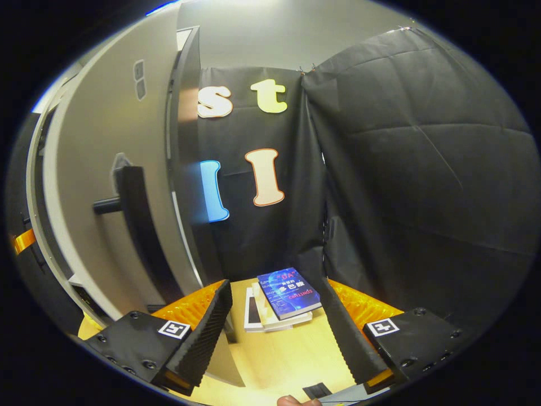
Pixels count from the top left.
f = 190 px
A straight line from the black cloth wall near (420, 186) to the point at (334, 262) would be 25in long.
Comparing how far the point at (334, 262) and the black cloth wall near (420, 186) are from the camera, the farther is the point at (334, 262).
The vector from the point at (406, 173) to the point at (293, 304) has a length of 24in.
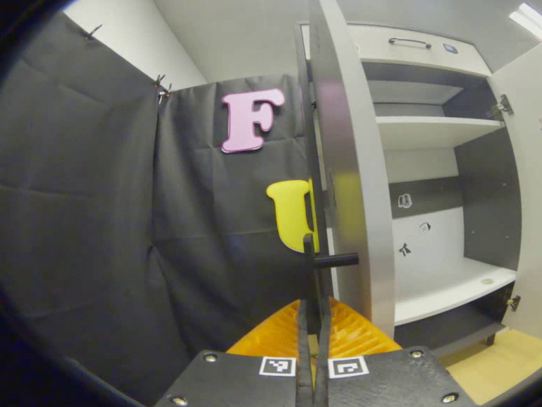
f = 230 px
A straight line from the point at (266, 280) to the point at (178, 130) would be 26in long.
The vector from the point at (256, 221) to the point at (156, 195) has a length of 15in.
